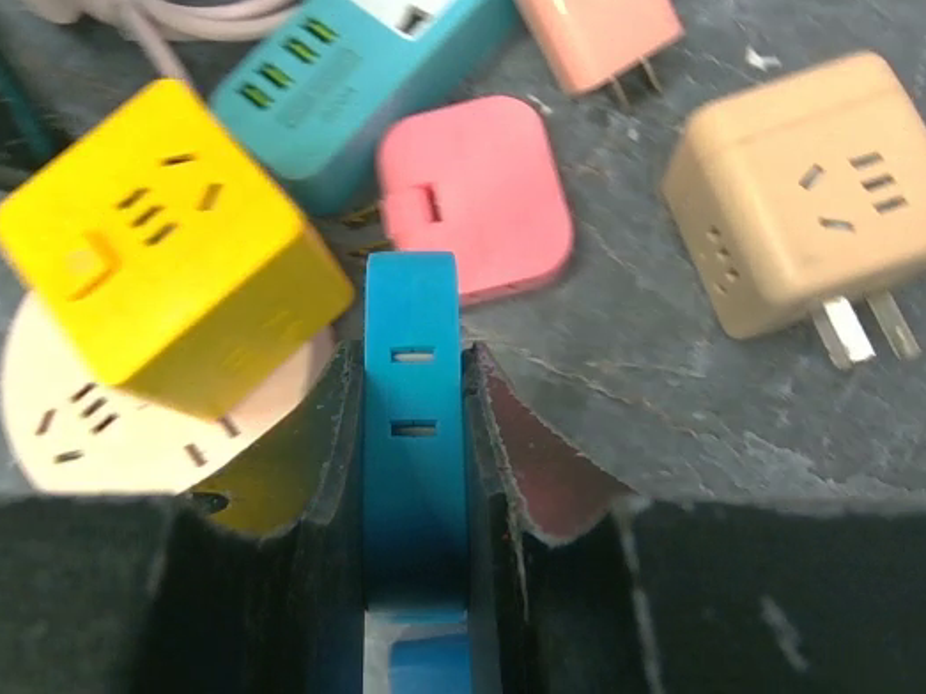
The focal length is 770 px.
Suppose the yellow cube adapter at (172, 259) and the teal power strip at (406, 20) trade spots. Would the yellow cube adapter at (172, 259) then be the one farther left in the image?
no
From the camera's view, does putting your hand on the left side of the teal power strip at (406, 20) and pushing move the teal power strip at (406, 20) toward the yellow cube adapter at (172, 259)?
no
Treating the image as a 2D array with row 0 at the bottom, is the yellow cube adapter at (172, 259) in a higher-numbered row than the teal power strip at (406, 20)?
no
